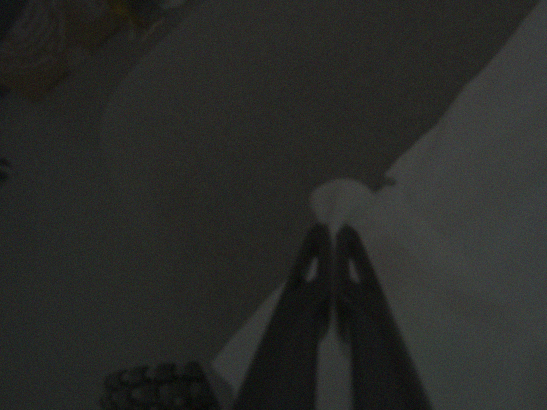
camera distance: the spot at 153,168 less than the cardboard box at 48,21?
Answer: yes
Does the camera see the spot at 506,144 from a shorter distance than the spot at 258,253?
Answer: yes
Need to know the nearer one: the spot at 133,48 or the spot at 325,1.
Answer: Between the spot at 325,1 and the spot at 133,48, the nearer to the camera turns out to be the spot at 325,1.
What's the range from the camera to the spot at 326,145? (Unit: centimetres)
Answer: From where the picture was taken, the spot at 326,145 is about 23.2 cm away.
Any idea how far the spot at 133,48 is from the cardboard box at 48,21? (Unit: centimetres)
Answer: Straight-line distance, the spot at 133,48 to the cardboard box at 48,21: 27.1 cm.
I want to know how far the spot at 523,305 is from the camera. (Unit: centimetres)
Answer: The estimated depth of the spot at 523,305 from the camera is 13.8 cm.
